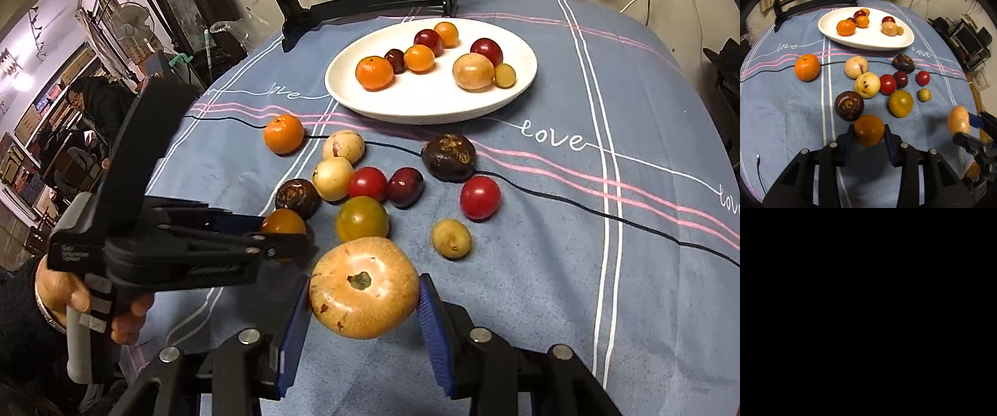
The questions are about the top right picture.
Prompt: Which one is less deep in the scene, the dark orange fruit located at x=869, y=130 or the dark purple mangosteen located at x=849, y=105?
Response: dark orange fruit

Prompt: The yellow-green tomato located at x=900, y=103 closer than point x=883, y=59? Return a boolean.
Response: True

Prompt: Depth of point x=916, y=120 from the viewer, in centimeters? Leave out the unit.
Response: 15.8

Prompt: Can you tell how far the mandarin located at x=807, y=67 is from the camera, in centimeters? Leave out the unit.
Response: 12.2

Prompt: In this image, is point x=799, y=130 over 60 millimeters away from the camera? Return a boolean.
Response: True

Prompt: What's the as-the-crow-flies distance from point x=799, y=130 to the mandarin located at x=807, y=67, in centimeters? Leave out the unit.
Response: 9.5

